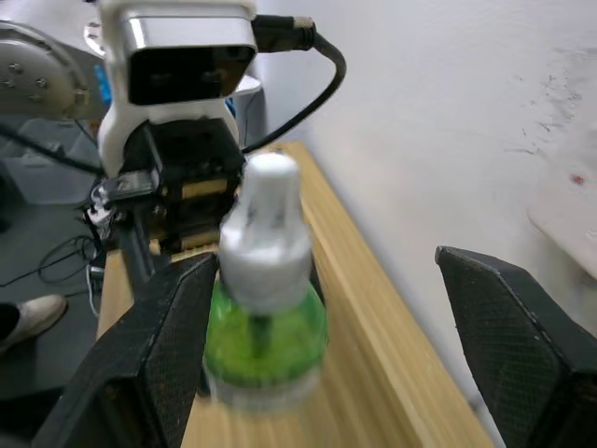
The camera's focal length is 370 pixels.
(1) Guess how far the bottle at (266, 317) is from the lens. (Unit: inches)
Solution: Looks like 4.3 in.
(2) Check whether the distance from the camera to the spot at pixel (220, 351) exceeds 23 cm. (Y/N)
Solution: N
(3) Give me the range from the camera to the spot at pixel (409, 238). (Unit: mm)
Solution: Its depth is about 371 mm.
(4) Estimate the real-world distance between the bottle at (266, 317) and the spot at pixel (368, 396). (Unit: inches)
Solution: 8.0 in or so.
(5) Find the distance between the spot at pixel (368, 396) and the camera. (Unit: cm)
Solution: It's 27.5 cm away.
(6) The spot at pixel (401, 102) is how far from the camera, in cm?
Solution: Looks like 34.7 cm.
